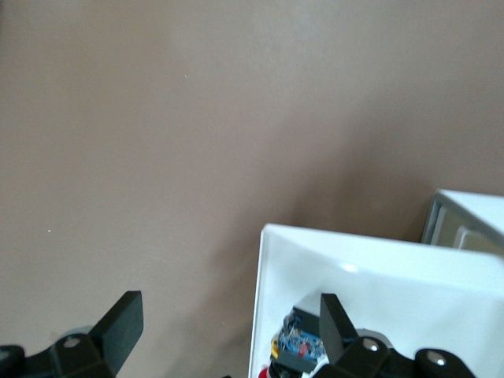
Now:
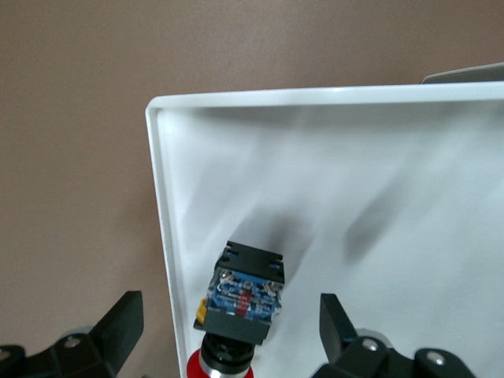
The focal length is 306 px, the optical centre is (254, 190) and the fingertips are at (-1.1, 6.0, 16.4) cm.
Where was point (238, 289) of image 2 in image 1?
[302, 341]
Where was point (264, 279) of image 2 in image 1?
[318, 337]
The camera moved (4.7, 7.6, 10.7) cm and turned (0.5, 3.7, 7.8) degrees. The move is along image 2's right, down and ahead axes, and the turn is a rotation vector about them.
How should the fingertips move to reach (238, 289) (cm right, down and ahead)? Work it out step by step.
In image 1: (302, 341)
Lens distortion: small
With the camera's turn undone = (302, 341) rotated by (-0.5, -3.7, -7.8) degrees = (302, 336)
Shift in x = 302 - 238 = 64 px
Pixels from centre = 302 - 254 = 48 px
Depth = (focal length * move right - pixels from centre * move ahead) / shift = (306 * 4.7 - 48 * 10.7) / 64 = (1438.2 - 513.6) / 64 = 924.6 / 64 = 14.4 cm
Right of the camera = (x - centre x) * depth / focal length = (238 - 254) * 14.4 / 306 = -0.8 cm
Down from the camera = (y - centre y) * depth / focal length = (289 - 190) * 14.4 / 306 = 4.7 cm
Offset = (right, down, depth) - fingertips = (-0.8, 4.7, 14.4) - (-1.1, 6.0, 16.4) = (0.3, -1.3, -2.0) cm
Is that point where the fingertips would close? maybe
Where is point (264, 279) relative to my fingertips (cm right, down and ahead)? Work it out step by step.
In image 1: (318, 337)
Lens distortion: small
With the camera's turn undone = (318, 337) rotated by (-0.5, -3.7, -7.8) degrees = (317, 330)
Shift in x = 317 - 264 = 53 px
Pixels from centre = 317 - 254 = 63 px
Depth = (focal length * move right - pixels from centre * move ahead) / shift = (306 * 4.7 - 63 * 10.7) / 53 = (1438.2 - 674.1) / 53 = 764.1 / 53 = 14.4 cm
Right of the camera = (x - centre x) * depth / focal length = (264 - 254) * 14.4 / 306 = 0.5 cm
Down from the camera = (y - centre y) * depth / focal length = (279 - 190) * 14.4 / 306 = 4.2 cm
Offset = (right, down, depth) - fingertips = (0.5, 4.2, 14.4) - (-1.1, 6.0, 16.4) = (1.6, -1.8, -2.0) cm
Is that point where the fingertips would close? no
